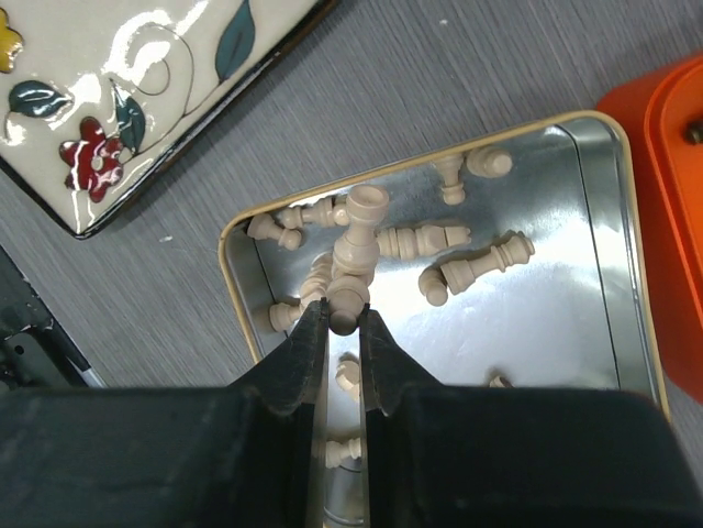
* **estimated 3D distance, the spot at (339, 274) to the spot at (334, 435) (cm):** 15
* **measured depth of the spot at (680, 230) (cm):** 18
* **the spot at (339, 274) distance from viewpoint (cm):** 16
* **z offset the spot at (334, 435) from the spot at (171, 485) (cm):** 24
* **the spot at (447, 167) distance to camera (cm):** 22
